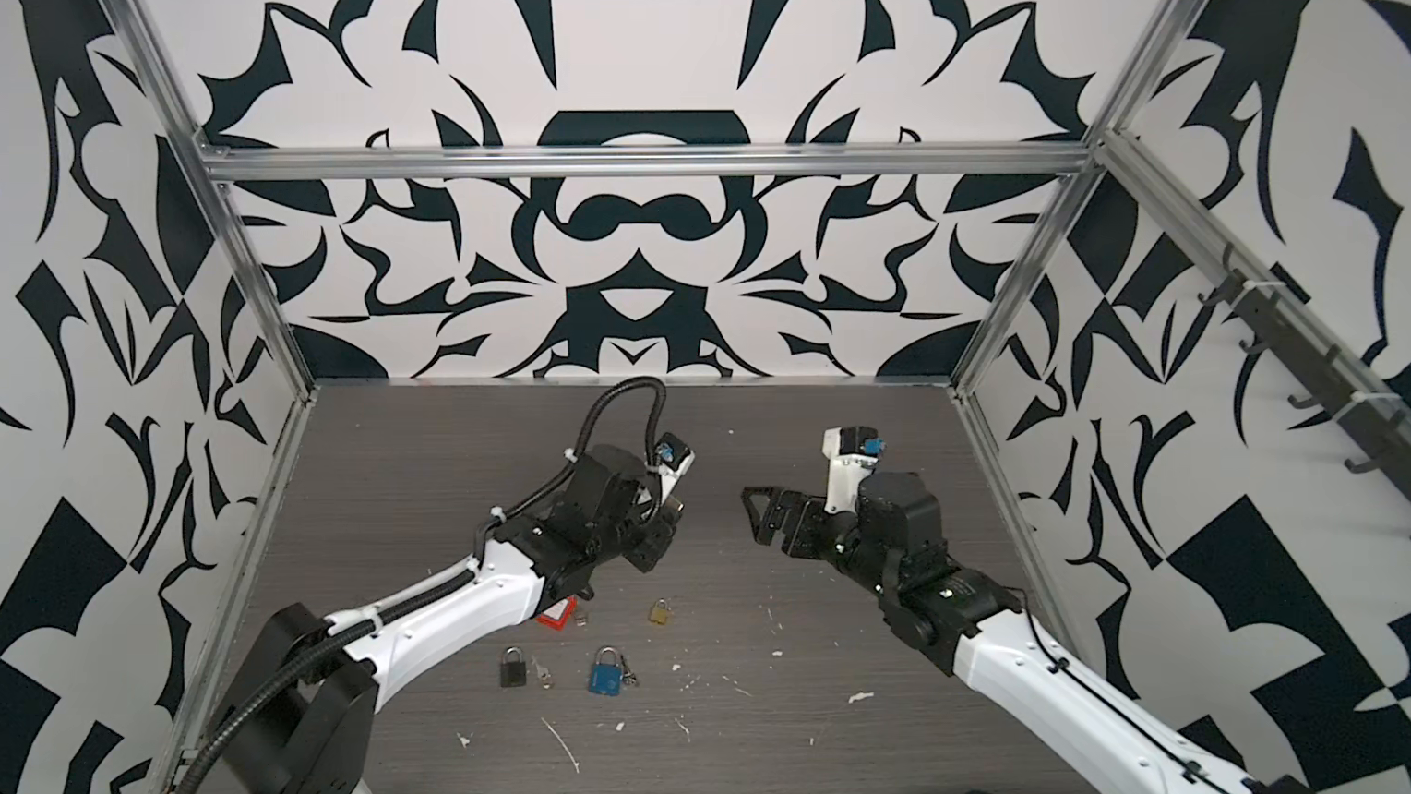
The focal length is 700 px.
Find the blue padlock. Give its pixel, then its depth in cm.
(604, 679), 89.1 cm
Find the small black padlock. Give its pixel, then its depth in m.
(512, 670), 0.901 m
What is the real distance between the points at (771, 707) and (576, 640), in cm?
26.4
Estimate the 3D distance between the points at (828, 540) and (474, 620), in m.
0.366
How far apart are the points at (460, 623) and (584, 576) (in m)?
0.156
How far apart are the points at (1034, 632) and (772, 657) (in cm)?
41.7
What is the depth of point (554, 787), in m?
0.826
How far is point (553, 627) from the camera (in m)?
0.942
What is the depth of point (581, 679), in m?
0.905
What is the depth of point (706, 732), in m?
0.862
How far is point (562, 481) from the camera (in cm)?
66.6
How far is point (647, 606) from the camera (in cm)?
96.3
